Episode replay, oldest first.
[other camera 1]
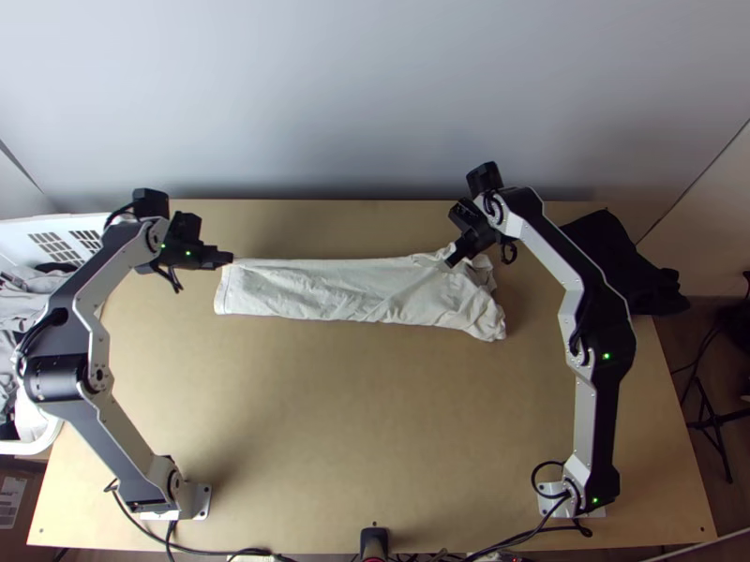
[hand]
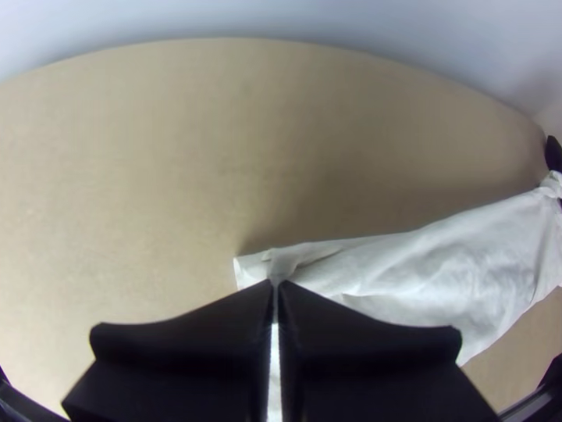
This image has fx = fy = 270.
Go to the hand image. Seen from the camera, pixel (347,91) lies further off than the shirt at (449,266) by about five centimetres.
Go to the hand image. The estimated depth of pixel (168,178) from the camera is sixteen centimetres.
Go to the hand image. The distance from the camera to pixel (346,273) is sixteen centimetres.
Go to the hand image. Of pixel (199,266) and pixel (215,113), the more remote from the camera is pixel (215,113).
